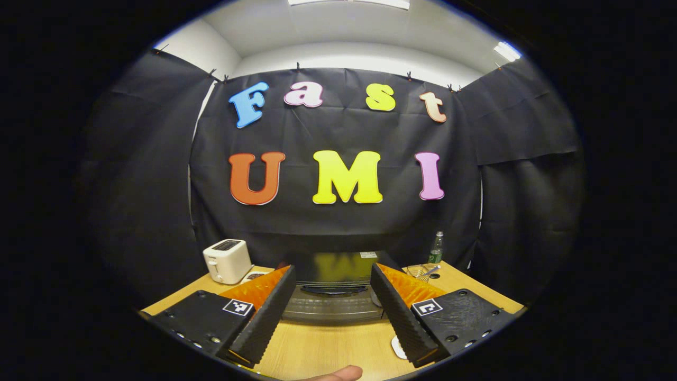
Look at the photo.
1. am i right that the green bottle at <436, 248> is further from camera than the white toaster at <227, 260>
Yes.
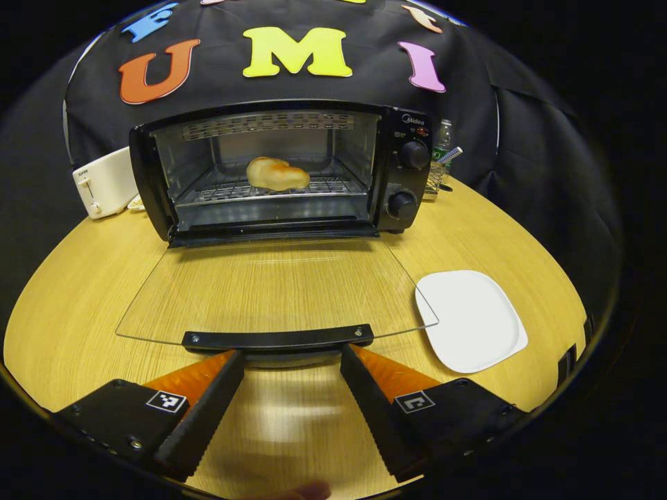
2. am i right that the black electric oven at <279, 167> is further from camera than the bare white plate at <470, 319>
Yes.
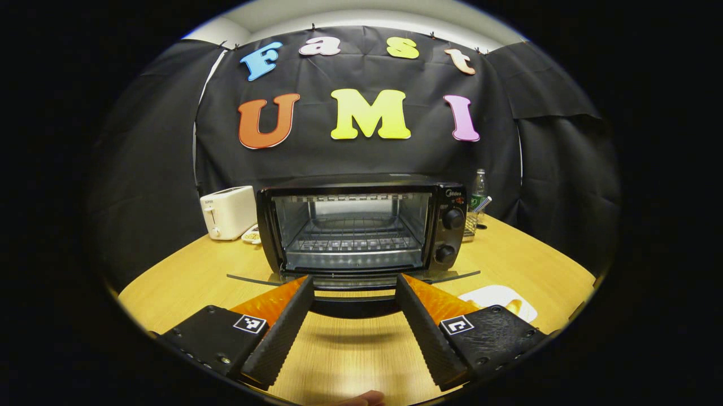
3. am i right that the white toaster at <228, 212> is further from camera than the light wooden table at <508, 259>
Yes.
